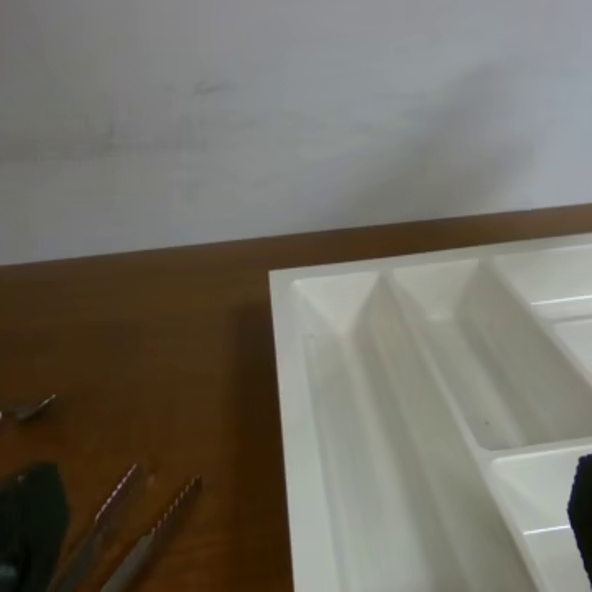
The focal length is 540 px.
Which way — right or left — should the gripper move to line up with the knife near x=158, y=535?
Left
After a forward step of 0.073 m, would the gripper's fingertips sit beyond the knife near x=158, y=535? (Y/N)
N
